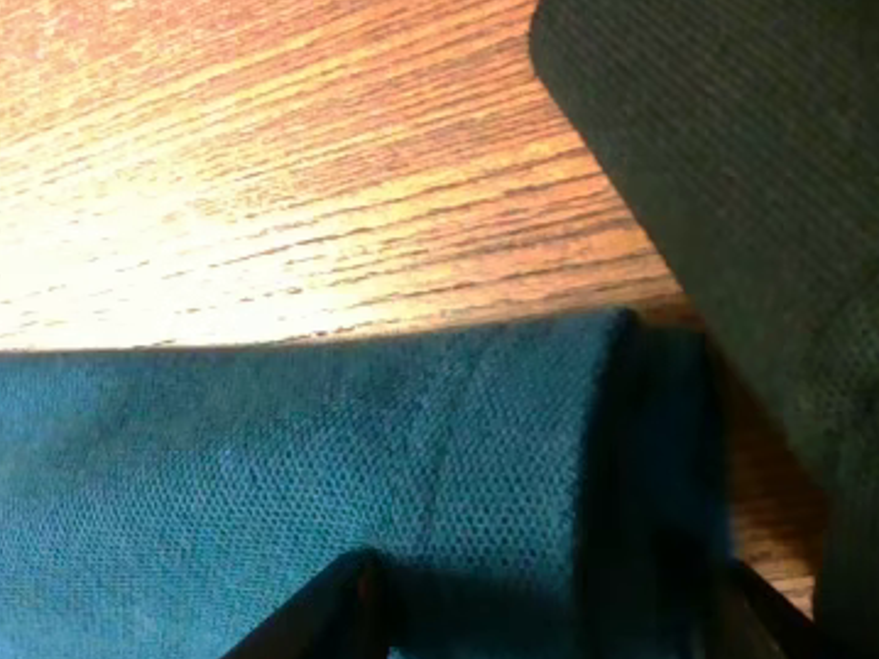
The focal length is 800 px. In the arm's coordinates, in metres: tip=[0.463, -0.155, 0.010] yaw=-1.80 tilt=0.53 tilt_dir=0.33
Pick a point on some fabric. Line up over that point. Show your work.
Fabric: pixel (50, 515)
Spot straight below the gripper: (539, 592)
Gap right in the image ≈ -0.082 m
Gap up in the image ≈ 0.001 m
Image right, in the arm's axes = (cos(yaw), sin(yaw)) = (cos(-1.80), sin(-1.80)) = (-0.227, -0.974)
Image up, in the arm's axes = (-sin(yaw), cos(yaw)) = (0.974, -0.227)
Move = gap right · image right + gap up · image up = -0.082 · (-0.227, -0.974) + 0.001 · (0.974, -0.227) = (0.020, 0.080) m
Goal = tip + move = (0.463, -0.155) + (0.020, 0.080) = (0.483, -0.075) m
Distance to move = √(0.020² + 0.080²) = 0.082 m
Already lined up (within 0.02 m)? 0.082 ≥ 0.02, so no
